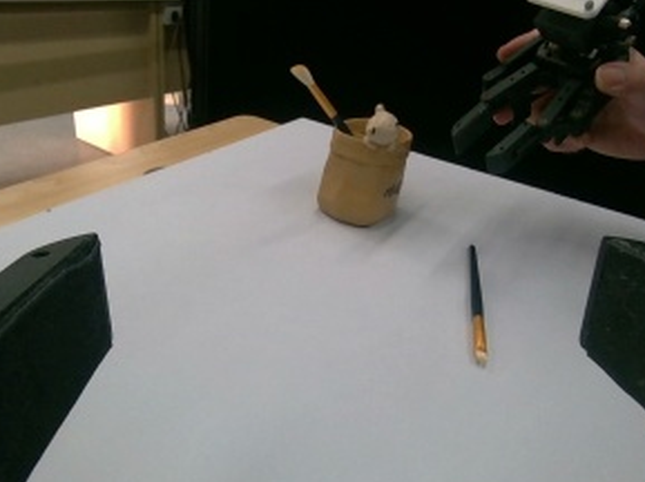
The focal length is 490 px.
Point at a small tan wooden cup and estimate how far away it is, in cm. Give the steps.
Location: (362, 179)
Edges: (327, 163), (401, 182)
Apparent size = sqrt((401 - 327)^2 + (182 - 163)^2) = 76 px
True size: about 6.8 cm
Depth = focal length * true size / apparent size = 490 * 6.8 / 76 = 43.8 cm
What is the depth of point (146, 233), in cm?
39.7
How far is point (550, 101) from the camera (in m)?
0.386
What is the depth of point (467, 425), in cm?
26.4
